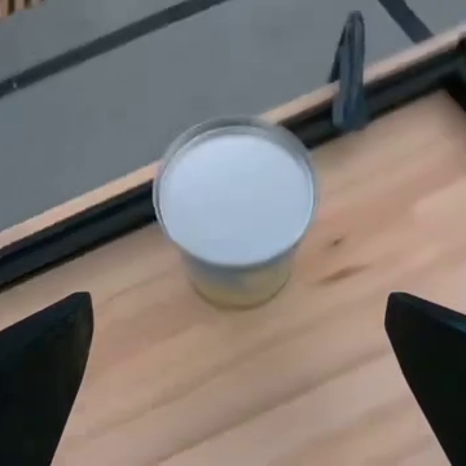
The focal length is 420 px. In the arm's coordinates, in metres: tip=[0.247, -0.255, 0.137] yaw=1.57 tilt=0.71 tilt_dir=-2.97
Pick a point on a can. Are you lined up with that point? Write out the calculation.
Can: pixel (233, 187)
Where the gripper would land if lowered straight down: (262, 351)
Offset right in the image ≈ -0.007 m
Offset up in the image ≈ 0.060 m
Image right, in the arm's axes = (cos(yaw), sin(yaw)) = (cos(1.57), sin(1.57)) = (0.001, 1.000)
Image up, in the arm's axes = (-sin(yaw), cos(yaw)) = (-1.000, 0.001)
Move = offset right * image right + offset up * image up = -0.007 * (0.001, 1.000) + 0.060 * (-1.000, 0.001) = (-0.060, -0.007) m
Goal = tip + move = (0.247, -0.255) + (-0.060, -0.007) = (0.187, -0.262) m
Length of the move = sqrt((-0.060)^2 + (-0.007)^2) = 0.060 m
Lined up (within 0.02 m)? 0.060 >= 0.02, so no
